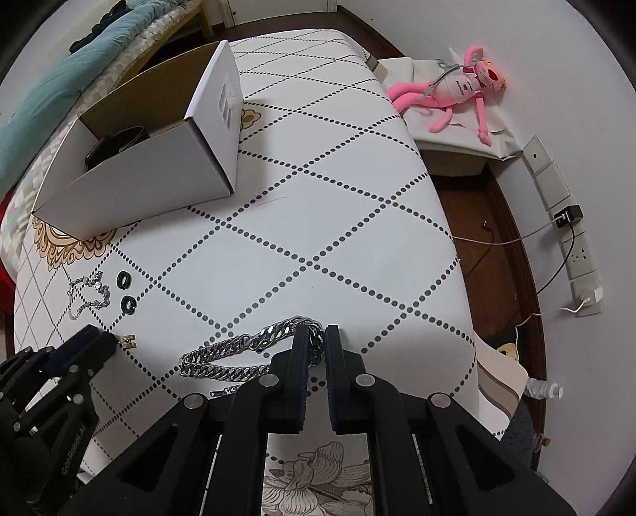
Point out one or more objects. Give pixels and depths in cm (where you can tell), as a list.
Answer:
- heavy silver chain [222,349]
- pink plush toy [457,93]: 44.5 cm

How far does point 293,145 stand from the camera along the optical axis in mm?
164

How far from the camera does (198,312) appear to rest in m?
0.135

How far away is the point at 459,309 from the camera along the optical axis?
0.127 meters

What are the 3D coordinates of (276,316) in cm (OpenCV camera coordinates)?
(-2.2, 2.6, 13.3)

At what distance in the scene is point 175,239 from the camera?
0.148 meters

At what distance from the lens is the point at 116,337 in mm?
131

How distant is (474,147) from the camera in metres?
0.453

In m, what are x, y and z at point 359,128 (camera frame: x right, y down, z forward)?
(0.034, -0.111, 0.166)

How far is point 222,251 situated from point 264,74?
0.207 metres

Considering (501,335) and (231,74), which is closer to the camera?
(231,74)

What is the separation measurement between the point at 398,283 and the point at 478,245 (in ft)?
2.037

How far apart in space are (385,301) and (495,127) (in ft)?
2.209

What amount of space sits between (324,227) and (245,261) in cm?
5.1

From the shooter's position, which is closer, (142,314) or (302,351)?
(302,351)

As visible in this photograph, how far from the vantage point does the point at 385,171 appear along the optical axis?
15.4cm

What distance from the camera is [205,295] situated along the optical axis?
0.138m

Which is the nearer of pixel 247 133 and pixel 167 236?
pixel 167 236
